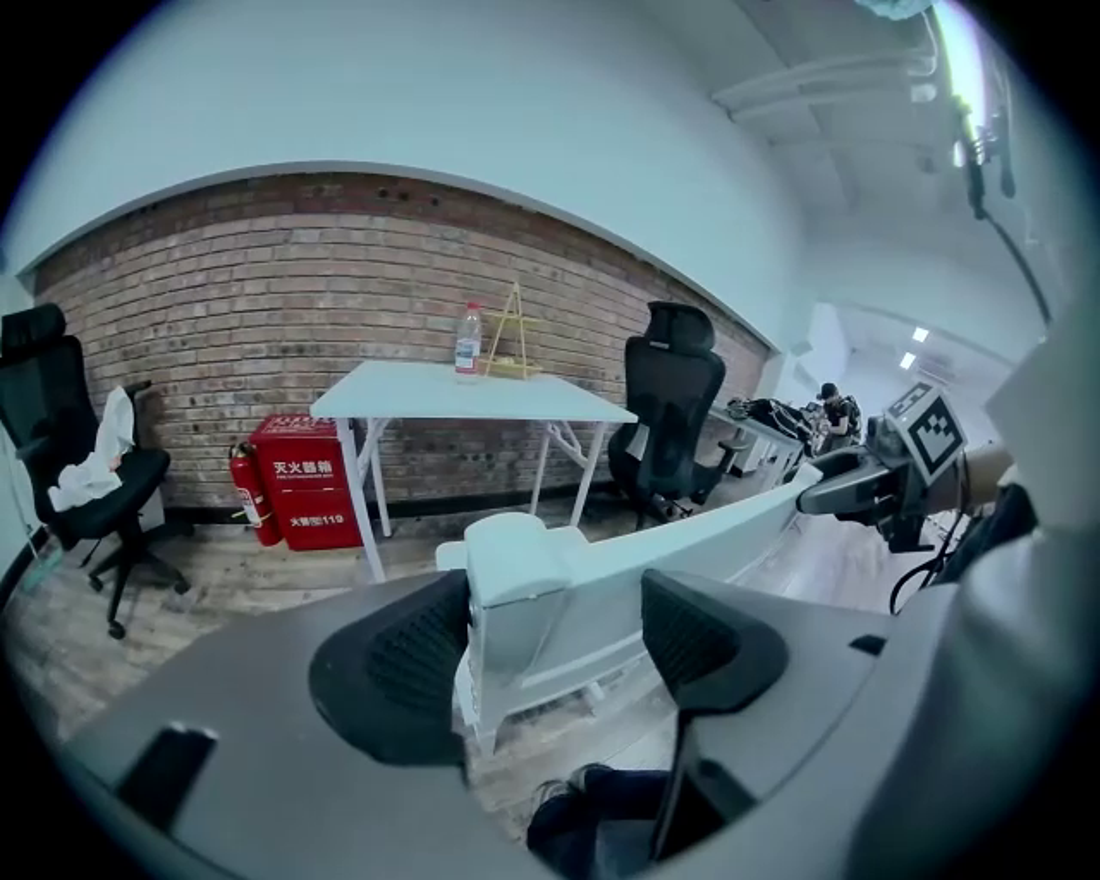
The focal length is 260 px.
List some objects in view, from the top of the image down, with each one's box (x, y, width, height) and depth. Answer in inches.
- black office chair: [608, 302, 124, 226]; 37.5 in
- clear plastic bottle: [455, 302, 26, 74]; 25.8 in

